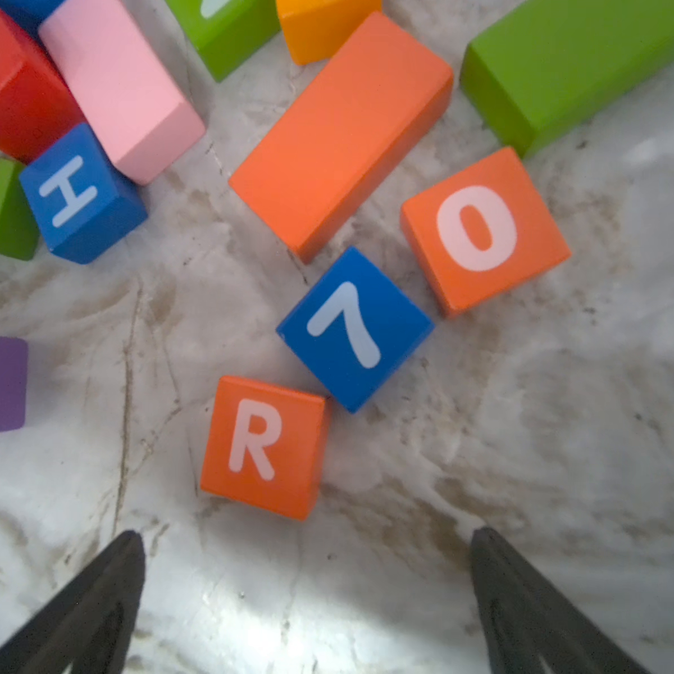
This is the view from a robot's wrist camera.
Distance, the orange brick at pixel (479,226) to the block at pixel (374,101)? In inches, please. 1.6 inches.
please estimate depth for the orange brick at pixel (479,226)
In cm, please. 9.0 centimetres.
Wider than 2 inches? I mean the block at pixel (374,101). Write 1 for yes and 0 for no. 0
